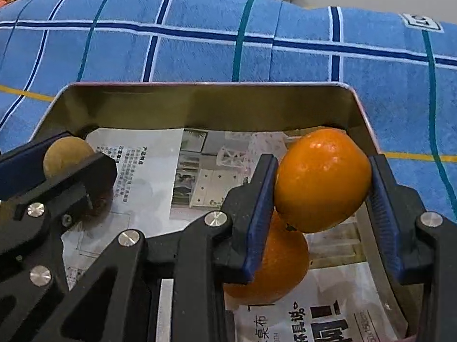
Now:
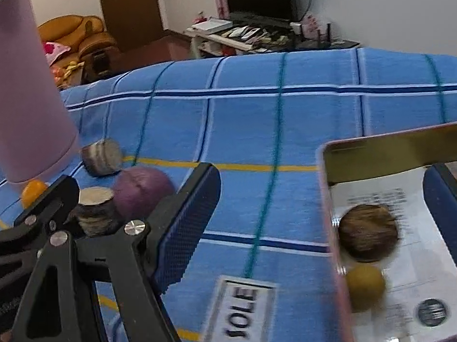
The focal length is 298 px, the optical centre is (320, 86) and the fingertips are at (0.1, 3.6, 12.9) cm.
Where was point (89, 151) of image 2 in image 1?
out of view
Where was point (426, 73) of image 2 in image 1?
[233, 17]
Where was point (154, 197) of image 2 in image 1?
out of view
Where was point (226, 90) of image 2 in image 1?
[59, 22]
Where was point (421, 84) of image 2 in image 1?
[221, 30]
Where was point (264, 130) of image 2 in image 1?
[74, 64]
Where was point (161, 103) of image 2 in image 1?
[18, 33]
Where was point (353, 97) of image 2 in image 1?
[148, 37]
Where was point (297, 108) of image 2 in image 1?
[102, 44]
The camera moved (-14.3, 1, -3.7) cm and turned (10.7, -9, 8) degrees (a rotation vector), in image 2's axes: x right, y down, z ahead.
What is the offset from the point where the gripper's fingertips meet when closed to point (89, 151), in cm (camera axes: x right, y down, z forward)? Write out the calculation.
In image 1: out of view, so can't triangulate
Estimated depth ≈ 23.0 cm
Right of the camera ≈ -23.6 cm
Down from the camera ≈ 6.6 cm
From the fingertips = (right, down, depth) − fingertips = (-23.6, 6.6, 23.0) − (0.1, 3.6, 12.9) = (-23.7, 3.0, 10.1) cm
If I closed now, would that point be between the fingertips? no
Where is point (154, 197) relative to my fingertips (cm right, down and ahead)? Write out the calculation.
In image 1: out of view, so can't triangulate
Estimated depth ≈ 17.5 cm
Right of the camera ≈ -11.7 cm
Down from the camera ≈ 7.8 cm
From the fingertips = (right, down, depth) − fingertips = (-11.7, 7.8, 17.5) − (0.1, 3.6, 12.9) = (-11.8, 4.2, 4.6) cm
If I closed now, would that point be between the fingertips? no
